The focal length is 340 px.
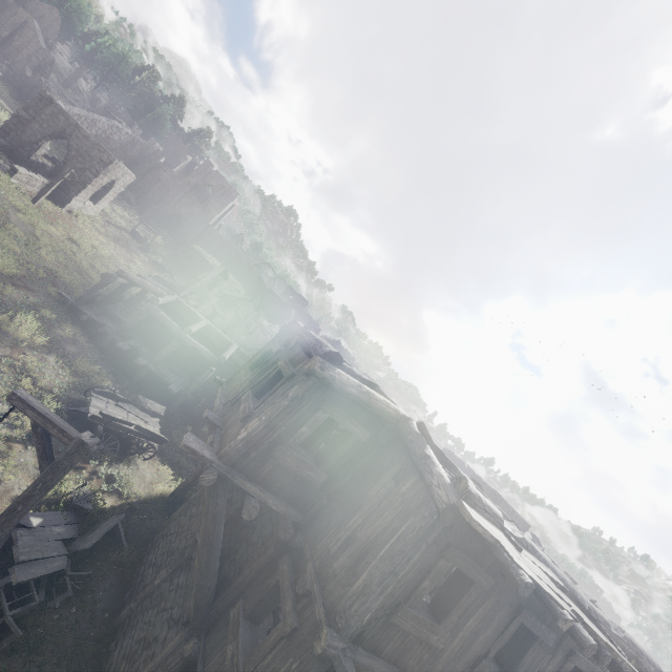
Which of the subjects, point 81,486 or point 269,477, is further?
point 81,486

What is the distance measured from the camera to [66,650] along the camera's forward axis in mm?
7598

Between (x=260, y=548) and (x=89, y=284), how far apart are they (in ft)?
70.7

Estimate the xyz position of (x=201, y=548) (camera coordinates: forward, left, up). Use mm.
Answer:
(6445, 2588, -4079)

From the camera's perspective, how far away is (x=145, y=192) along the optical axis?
44875 mm

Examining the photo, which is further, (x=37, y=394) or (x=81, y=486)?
(x=37, y=394)

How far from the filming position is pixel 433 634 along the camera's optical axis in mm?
5422

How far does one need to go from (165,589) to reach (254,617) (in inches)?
140

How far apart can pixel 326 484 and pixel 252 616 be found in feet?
8.64

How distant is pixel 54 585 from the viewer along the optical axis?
8.19 meters

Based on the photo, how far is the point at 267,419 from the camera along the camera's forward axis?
639 cm

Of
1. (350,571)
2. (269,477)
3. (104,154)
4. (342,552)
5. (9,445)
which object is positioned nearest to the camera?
(350,571)

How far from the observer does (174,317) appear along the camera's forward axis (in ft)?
64.5

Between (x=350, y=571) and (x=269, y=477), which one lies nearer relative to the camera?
(x=350, y=571)

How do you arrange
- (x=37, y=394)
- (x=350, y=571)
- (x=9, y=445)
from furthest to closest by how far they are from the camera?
(x=37, y=394), (x=9, y=445), (x=350, y=571)

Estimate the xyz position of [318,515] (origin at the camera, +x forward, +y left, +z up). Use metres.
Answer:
(6.84, 0.35, -3.64)

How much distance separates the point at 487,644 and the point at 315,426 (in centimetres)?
487

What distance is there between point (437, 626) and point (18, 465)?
11.6 m

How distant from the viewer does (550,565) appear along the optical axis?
620cm

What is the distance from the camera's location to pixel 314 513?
22.7 feet

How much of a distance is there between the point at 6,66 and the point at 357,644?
185 feet

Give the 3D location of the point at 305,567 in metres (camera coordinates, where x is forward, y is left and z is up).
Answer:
(6.18, 0.57, -4.26)

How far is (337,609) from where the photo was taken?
5.12 metres
